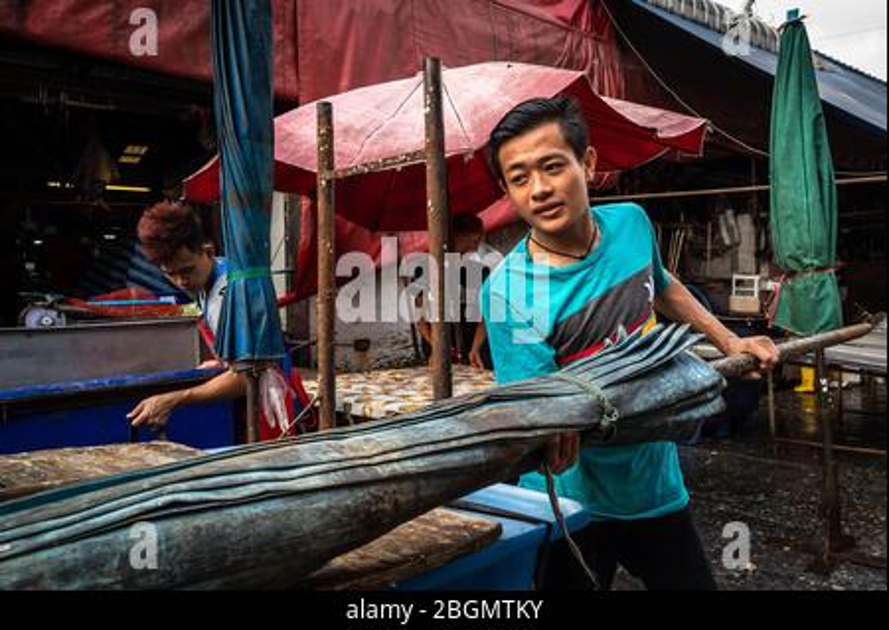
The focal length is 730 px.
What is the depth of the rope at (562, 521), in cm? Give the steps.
Opposite edges: (544, 464), (595, 589)
True span ≈ 28.5 cm
Span in the image = √((595 - 544)² + (589 - 464)²) = 135 px
Depth = focal length × true span / span in the image = 730 × 28.5 / 135 = 154.1 cm
